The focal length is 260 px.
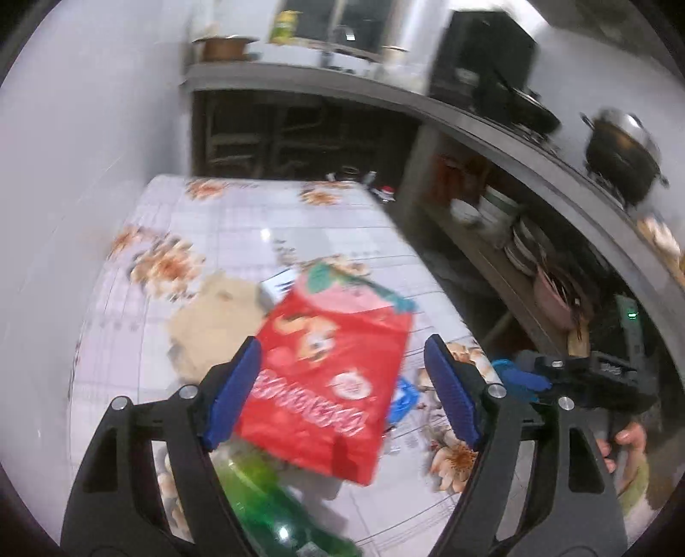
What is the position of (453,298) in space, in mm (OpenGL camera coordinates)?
(521, -123, -1173)

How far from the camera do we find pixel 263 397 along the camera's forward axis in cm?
18.4

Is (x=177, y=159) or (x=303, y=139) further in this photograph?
(x=303, y=139)

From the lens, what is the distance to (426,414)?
0.27m

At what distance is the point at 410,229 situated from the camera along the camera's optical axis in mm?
1216

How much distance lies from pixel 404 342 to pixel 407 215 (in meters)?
0.98

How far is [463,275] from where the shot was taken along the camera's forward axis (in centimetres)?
123.4

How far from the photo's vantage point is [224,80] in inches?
27.64

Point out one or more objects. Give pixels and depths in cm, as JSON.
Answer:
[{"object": "tabletop", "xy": [240, 232], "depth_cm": 43.9}, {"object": "red bag", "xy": [330, 377], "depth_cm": 21.3}]

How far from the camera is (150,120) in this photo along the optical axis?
1.492 feet

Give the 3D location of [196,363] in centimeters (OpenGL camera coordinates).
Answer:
(-12.6, -7.8, -19.0)

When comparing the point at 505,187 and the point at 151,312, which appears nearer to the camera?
the point at 151,312

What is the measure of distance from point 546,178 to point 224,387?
2.421 feet

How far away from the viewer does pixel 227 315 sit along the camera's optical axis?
0.23 meters

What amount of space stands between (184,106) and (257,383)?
1040mm

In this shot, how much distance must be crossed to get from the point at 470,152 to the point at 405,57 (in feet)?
2.44

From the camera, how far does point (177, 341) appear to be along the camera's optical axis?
8.03 inches

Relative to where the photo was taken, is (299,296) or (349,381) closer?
(349,381)
